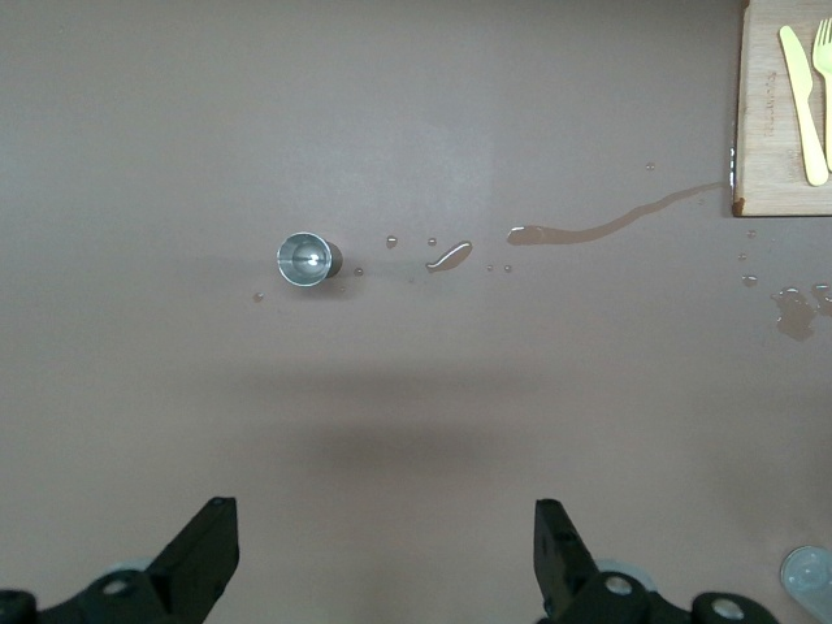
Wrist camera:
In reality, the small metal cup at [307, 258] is 49 mm wide.
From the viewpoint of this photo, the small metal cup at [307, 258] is 468 mm away.
